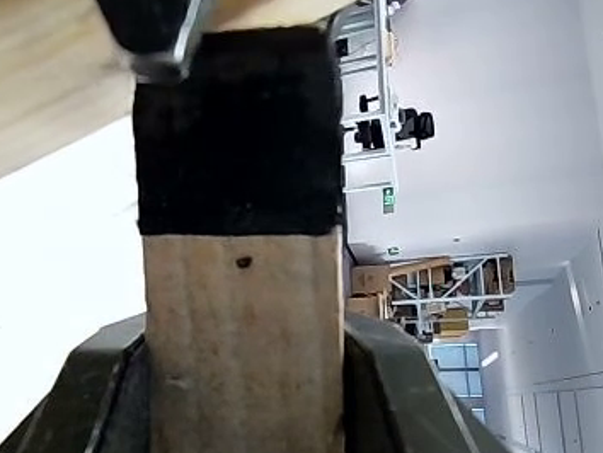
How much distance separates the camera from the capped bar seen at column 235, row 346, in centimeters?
7.3 cm

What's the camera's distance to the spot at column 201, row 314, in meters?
0.074 m

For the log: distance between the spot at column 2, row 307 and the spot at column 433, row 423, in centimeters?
19.1 cm

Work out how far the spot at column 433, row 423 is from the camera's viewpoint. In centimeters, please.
6.0 cm

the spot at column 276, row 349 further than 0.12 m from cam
no

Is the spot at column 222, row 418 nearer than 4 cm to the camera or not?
no

